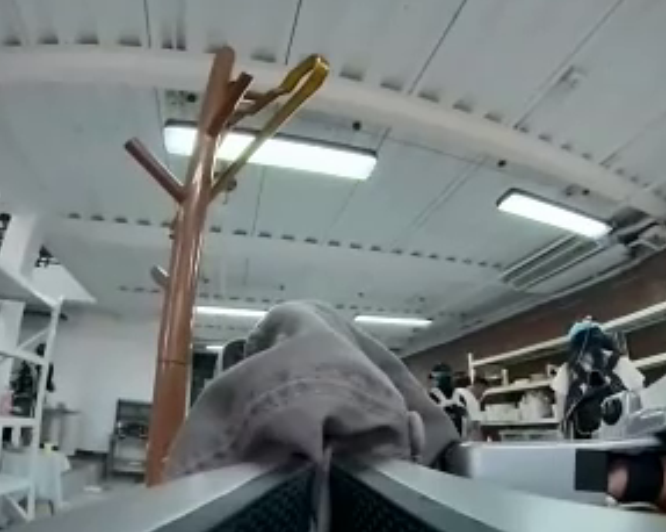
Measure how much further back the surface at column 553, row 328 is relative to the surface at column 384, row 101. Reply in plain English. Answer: The offset in depth of the surface at column 553, row 328 relative to the surface at column 384, row 101 is 2.13 m.
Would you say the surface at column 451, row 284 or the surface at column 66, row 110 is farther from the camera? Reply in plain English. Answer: Of the surface at column 451, row 284 and the surface at column 66, row 110, the one farther from the camera is the surface at column 451, row 284.
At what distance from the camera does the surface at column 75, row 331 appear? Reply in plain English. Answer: Judging by eye, the surface at column 75, row 331 is 4.45 m from the camera.
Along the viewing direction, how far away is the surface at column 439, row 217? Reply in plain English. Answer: The distance between the lens and the surface at column 439, row 217 is 3.17 m.
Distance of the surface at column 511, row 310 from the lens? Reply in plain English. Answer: From the viewpoint of this photo, the surface at column 511, row 310 is 4.60 m away.
